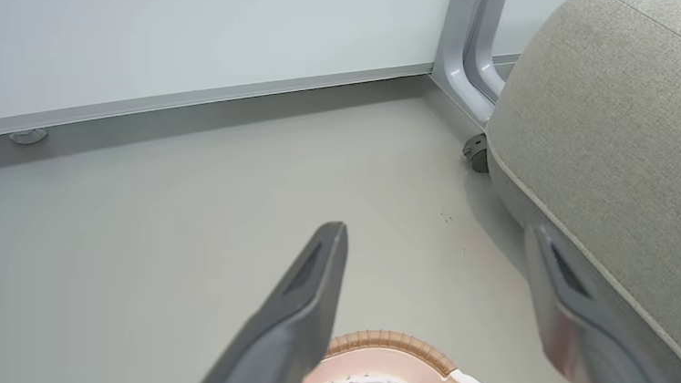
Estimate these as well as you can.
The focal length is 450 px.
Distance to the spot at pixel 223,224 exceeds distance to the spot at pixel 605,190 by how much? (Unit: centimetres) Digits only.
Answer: 17
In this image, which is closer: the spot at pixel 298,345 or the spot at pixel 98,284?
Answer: spot at pixel 298,345
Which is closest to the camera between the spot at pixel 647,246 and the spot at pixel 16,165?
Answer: spot at pixel 647,246
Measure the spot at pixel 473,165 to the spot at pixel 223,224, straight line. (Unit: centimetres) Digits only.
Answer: 37
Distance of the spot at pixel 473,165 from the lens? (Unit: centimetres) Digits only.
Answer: 67
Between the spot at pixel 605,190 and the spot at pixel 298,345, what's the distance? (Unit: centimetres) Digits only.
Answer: 40
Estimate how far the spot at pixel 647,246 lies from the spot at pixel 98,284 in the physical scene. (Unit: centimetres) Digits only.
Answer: 53
